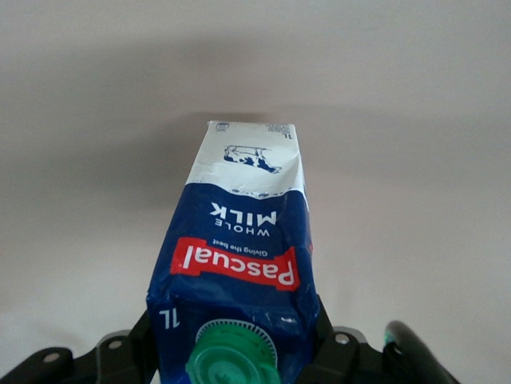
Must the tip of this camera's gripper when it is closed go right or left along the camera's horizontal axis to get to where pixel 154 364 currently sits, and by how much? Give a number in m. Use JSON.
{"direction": "left", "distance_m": 0.032}

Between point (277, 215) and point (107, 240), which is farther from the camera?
point (107, 240)

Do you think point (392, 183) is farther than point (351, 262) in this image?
No

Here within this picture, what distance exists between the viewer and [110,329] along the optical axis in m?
0.560

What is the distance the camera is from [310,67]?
1.049 ft

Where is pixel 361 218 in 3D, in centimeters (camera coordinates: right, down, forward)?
(14.2, 3.4, 42.1)

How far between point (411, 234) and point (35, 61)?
50.4 cm

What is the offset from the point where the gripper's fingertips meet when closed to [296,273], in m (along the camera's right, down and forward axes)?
(0.027, -0.026, -0.034)

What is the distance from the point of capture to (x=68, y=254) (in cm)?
45.9

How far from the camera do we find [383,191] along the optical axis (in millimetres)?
399

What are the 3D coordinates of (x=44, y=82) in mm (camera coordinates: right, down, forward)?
(-229, -119, 329)

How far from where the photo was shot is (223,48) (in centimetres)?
31.1

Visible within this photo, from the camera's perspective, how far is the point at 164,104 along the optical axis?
341 mm

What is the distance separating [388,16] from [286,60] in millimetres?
104

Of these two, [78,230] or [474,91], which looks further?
[78,230]

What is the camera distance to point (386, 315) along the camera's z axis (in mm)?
533

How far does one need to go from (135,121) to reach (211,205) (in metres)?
0.239

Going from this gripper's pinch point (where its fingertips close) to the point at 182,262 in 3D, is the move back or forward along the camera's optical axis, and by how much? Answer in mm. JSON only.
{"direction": "back", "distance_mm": 37}

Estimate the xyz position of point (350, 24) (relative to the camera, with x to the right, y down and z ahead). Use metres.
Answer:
(0.091, -0.164, 0.298)

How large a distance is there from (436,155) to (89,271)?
1.703ft

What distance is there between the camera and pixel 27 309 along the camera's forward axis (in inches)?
20.87

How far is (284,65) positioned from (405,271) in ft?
1.177

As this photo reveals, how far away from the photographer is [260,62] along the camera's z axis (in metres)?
0.318

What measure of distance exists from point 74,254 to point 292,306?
0.450 meters

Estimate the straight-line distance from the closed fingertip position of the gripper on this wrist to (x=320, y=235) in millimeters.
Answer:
292

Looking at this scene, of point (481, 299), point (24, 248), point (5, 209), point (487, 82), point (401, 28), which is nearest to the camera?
point (401, 28)

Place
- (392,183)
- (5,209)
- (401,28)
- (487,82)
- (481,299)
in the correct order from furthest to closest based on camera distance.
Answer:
1. (481,299)
2. (5,209)
3. (392,183)
4. (487,82)
5. (401,28)
